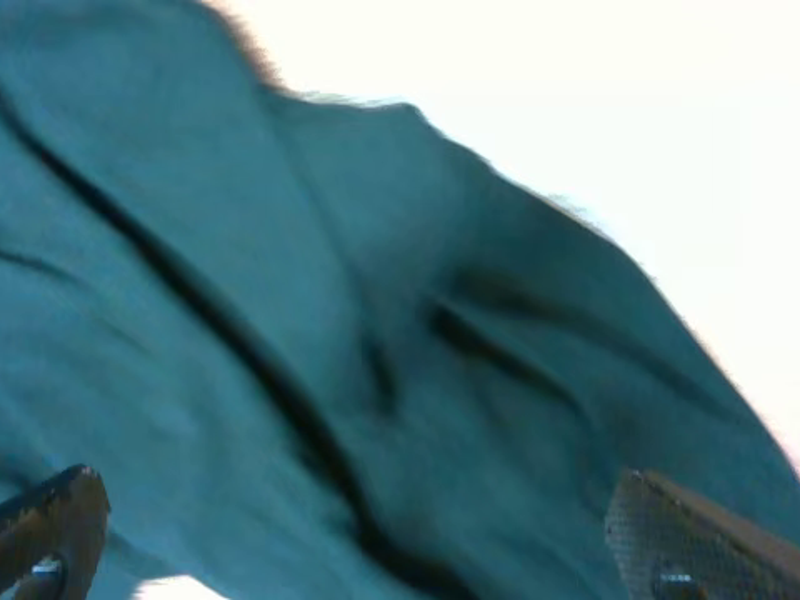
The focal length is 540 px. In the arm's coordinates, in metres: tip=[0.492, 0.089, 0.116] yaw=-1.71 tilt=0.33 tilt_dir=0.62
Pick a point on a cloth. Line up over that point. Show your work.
Cloth: at (192, 284)
Spot straight below the gripper: (430, 331)
Gap right in the picture ~ -0.100 m
Gap up in the picture ~ 0.015 m
Picture right, in the arm's axes = (cos(yaw), sin(yaw)) = (cos(-1.71), sin(-1.71)) = (-0.139, -0.990)
Picture up, in the arm's axes = (-sin(yaw), cos(yaw)) = (0.990, -0.139)
Move = gap right * picture right + gap up * picture up = -0.100 * (-0.139, -0.990) + 0.015 * (0.990, -0.139) = (0.029, 0.097) m
Target = tip + move = (0.492, 0.089) + (0.029, 0.097) = (0.521, 0.186) m
Distance to move = sqrt(0.029**2 + 0.097**2) = 0.101 m
Lined up before the move (within 0.02 m)? 0.101 >= 0.02, so no
